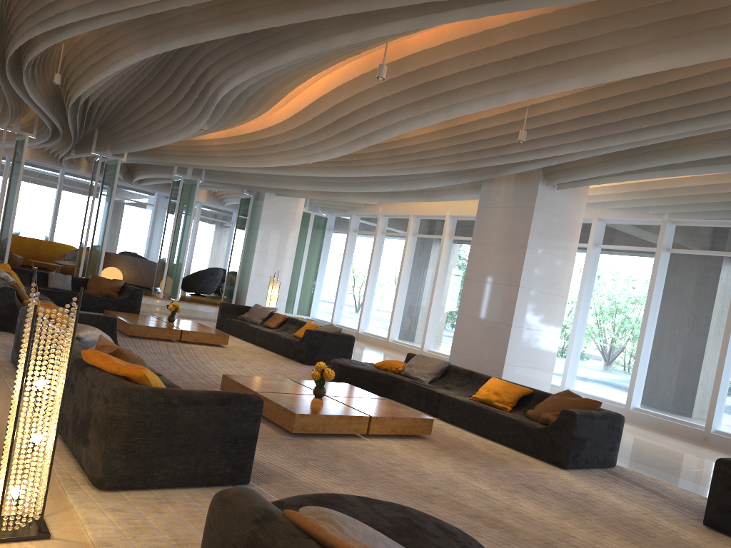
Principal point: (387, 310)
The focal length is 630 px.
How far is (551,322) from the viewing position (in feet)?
34.4

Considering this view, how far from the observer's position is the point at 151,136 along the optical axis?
13.0 meters

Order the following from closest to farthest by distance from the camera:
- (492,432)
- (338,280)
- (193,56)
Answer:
(492,432), (193,56), (338,280)

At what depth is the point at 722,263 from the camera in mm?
10131

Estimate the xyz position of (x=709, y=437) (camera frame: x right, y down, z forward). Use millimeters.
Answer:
(4938, 1942, 9715)

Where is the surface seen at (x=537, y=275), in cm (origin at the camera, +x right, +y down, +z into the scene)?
(240, -56, 1012)

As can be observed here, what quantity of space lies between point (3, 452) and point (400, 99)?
20.3 ft

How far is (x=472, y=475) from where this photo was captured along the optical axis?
17.4ft

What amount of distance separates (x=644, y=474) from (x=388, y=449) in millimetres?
2868

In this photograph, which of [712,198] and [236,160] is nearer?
[712,198]

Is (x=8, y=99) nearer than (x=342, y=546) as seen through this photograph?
No

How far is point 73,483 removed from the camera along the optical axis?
3.53 m

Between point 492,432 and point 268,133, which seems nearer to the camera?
point 492,432

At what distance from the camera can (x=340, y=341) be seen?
10.5m

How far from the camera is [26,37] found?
24.2 ft

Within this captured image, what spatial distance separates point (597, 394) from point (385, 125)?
6378mm

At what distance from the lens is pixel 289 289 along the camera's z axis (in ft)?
61.8

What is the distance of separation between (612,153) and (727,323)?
3.51 metres

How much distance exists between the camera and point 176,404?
3.64 metres

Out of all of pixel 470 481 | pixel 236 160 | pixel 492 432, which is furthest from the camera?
pixel 236 160

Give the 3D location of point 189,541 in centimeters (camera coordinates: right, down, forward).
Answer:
(-96, 112, 307)

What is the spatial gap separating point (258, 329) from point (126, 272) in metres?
8.84

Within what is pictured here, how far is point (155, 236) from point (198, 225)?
1.70m
